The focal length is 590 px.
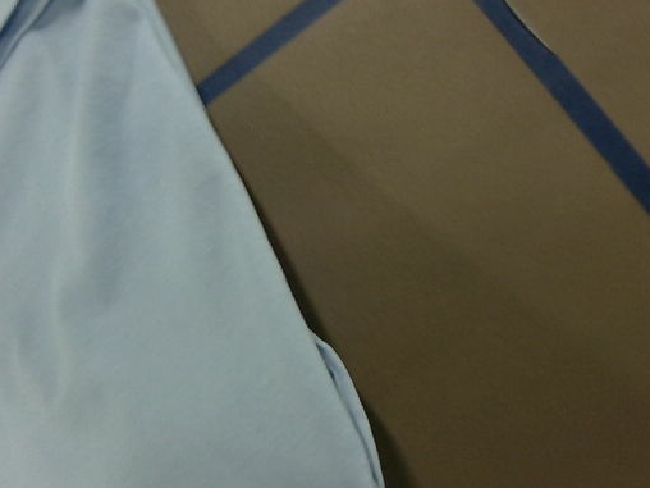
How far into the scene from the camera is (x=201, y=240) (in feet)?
0.738

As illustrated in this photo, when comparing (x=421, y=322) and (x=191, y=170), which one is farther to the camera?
(x=191, y=170)

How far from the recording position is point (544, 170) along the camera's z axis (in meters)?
0.201

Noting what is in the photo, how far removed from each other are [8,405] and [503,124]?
21.8 cm

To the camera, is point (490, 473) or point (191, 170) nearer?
point (490, 473)

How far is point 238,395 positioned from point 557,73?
0.518 ft

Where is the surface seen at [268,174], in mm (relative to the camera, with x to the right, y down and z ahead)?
(-22, -26, 224)

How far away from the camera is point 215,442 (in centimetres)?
21.0

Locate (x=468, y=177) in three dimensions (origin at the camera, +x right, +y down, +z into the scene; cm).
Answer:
(5.1, -2.3, 20.7)

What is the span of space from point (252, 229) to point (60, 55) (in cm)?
11.0

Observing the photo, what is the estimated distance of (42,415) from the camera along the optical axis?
232mm

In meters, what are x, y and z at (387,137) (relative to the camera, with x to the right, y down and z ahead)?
(0.023, -0.039, 0.214)

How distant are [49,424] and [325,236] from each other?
13.0 cm

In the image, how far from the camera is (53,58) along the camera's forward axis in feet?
0.792

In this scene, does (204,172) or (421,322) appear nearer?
(421,322)

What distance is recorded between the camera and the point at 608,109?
0.198 m

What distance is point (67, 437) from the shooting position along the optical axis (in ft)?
0.750

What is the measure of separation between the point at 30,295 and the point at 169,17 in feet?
0.409

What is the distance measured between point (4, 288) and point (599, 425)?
0.226 metres

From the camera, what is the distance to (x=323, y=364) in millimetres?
205

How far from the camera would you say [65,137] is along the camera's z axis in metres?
0.237
